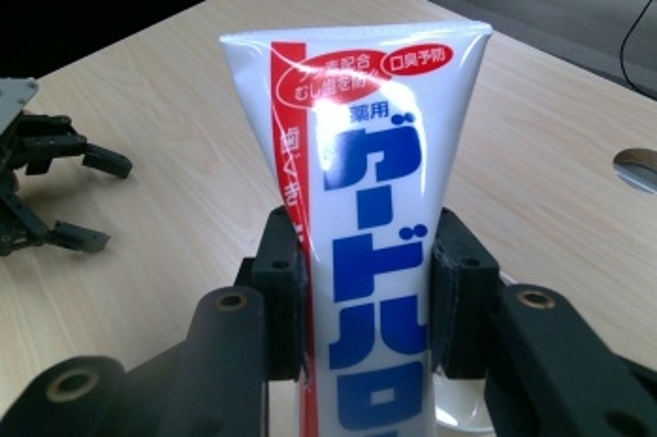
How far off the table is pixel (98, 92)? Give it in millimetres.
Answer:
Relative to the table, the height of pixel (98, 92) is 0mm.
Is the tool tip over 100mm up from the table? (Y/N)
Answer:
Y
